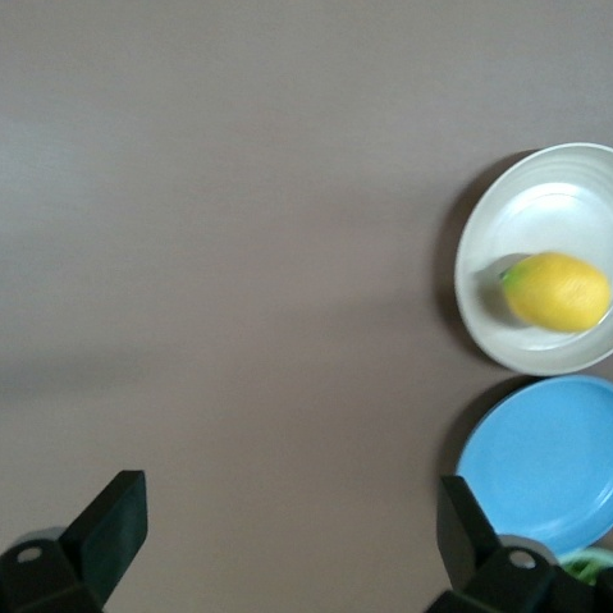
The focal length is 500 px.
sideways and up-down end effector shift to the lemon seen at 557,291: Right: 19.0 centimeters; up: 5.9 centimeters
